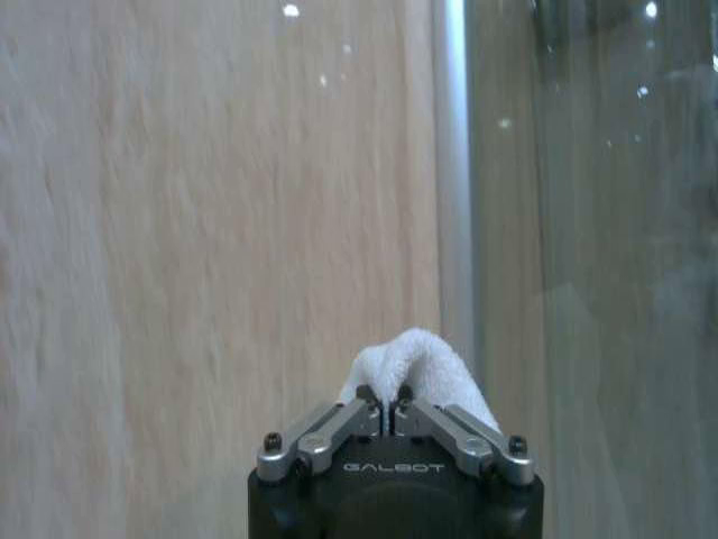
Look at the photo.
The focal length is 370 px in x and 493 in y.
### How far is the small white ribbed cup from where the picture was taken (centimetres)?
I can't find the small white ribbed cup in this picture.

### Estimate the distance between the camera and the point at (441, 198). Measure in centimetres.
I'd estimate 39.7 cm.

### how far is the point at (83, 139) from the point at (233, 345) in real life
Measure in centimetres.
Around 9.6 cm, point to point.

